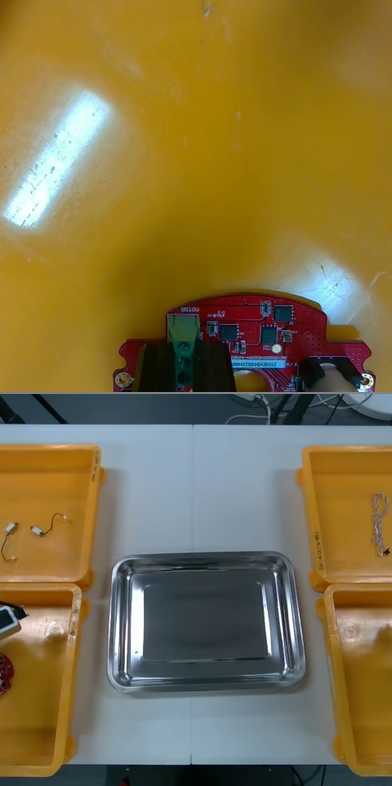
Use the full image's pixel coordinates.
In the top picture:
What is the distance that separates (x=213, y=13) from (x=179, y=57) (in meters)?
0.01

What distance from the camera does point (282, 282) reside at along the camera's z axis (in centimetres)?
10.6

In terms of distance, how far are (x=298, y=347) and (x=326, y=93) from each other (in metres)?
0.09

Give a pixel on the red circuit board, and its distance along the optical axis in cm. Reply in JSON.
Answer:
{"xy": [268, 341], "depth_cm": 11.1}

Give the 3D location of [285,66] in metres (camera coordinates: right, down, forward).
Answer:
(0.024, -0.034, 0.086)

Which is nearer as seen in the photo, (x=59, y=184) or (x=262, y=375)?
(x=59, y=184)

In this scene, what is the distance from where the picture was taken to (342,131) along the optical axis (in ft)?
0.30

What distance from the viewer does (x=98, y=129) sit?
3.53 inches

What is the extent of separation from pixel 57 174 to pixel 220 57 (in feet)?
0.19

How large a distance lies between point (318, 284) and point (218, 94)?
0.227ft

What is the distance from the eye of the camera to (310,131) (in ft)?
0.30

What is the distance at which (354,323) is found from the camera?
111 mm

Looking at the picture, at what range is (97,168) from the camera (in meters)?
0.09

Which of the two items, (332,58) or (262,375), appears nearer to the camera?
(332,58)

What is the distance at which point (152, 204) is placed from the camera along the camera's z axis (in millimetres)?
97

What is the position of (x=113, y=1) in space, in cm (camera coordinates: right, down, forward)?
(-2.1, -4.9, 8.0)

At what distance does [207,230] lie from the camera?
0.10 m
